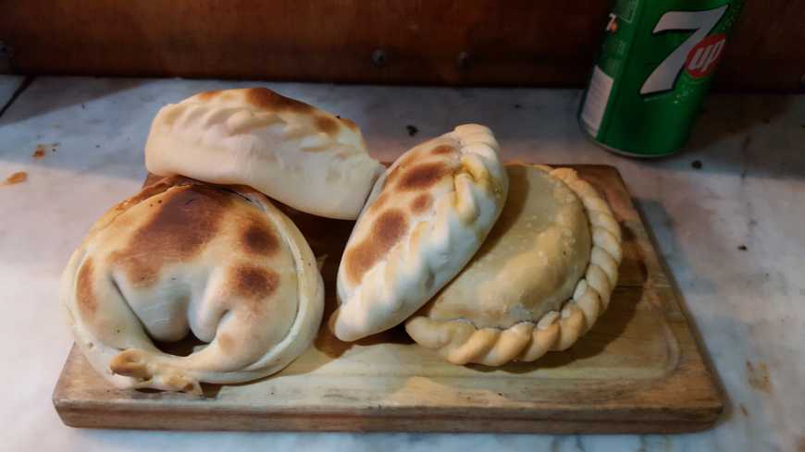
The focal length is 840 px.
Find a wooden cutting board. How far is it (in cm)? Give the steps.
Location: (441, 392)
Endpoints: (57, 410), (696, 346)
Span in pixels = √((696 - 57)² + (410 - 346)²) = 642 px
Physical span ≈ 27.3 cm
Distance = focal length · physical span / span in pixels = 840 · 27.3 / 642 = 35.7 cm
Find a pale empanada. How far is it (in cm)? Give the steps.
Location: (191, 287)
Endpoints: (60, 296), (321, 279)
Span in pixels = √((321 - 60)² + (296 - 279)²) = 262 px
Physical span ≈ 10.7 cm
Distance = focal length · physical span / span in pixels = 840 · 10.7 / 262 = 34.3 cm
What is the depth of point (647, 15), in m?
0.440
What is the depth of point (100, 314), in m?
0.338
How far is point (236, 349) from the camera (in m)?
0.337
